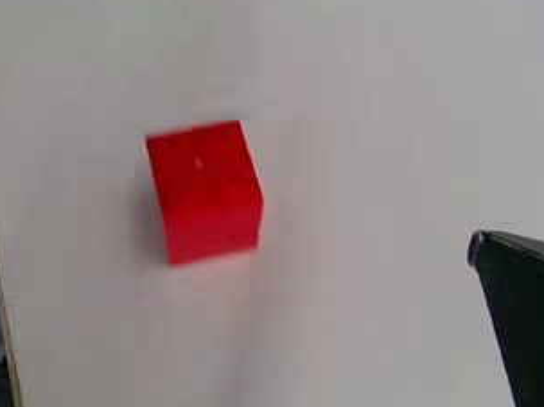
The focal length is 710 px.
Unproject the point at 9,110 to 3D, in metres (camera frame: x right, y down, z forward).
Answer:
(-0.100, -0.036, 0.260)

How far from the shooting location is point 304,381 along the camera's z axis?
0.223 metres

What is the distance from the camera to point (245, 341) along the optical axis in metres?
0.227

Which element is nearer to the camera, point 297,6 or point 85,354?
point 85,354

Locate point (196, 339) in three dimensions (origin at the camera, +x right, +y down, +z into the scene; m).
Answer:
(-0.024, 0.044, 0.225)

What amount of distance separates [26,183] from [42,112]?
3.2 centimetres

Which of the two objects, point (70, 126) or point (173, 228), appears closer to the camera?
point (173, 228)

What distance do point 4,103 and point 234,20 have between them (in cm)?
9.7

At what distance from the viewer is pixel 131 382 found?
21.7cm

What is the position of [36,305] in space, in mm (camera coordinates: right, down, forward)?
(-77, 34, 225)

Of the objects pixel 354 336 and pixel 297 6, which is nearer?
pixel 354 336

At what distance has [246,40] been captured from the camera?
28.2 cm

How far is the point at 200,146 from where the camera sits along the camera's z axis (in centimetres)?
21.5

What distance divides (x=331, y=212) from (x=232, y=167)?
0.165 ft

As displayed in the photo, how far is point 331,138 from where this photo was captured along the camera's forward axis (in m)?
0.262

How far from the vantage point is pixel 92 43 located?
10.95 inches

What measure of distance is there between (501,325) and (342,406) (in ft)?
0.424

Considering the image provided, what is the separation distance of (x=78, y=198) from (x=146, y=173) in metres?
0.026

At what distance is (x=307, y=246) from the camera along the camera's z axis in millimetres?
243

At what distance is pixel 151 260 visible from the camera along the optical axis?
0.235 meters

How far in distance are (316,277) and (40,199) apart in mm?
100
